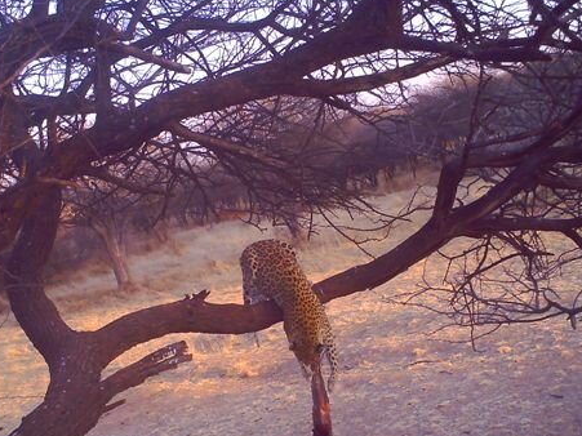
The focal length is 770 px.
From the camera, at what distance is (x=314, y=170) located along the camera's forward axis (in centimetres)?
565

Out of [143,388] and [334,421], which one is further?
[143,388]

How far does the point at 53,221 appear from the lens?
17.0 ft

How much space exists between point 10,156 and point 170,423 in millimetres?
7360

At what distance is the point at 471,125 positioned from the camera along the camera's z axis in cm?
383

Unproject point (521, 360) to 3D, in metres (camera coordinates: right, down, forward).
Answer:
(3.32, 2.05, 10.94)

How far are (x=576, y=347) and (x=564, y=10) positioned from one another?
8653 millimetres

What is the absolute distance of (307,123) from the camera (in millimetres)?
7100

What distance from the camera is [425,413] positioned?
9.48 m

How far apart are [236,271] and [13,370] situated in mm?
7577

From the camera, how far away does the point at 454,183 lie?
161 inches

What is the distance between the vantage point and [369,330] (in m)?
14.6

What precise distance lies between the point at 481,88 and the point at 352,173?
7.73 ft

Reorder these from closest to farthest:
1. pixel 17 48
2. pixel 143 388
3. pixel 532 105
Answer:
pixel 17 48
pixel 532 105
pixel 143 388

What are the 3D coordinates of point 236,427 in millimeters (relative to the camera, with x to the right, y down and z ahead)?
(-726, 2823, 10463)

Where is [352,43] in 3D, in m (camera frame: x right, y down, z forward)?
(0.32, -0.90, 3.96)

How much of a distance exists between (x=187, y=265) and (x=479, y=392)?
585 inches

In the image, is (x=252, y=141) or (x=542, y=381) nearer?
(x=252, y=141)

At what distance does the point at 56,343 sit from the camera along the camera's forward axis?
4.89 m

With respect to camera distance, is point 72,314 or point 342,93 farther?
point 72,314

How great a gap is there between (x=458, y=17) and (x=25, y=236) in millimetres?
3093

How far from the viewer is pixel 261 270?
6.15m

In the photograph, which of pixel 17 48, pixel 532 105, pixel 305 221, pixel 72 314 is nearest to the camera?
pixel 17 48
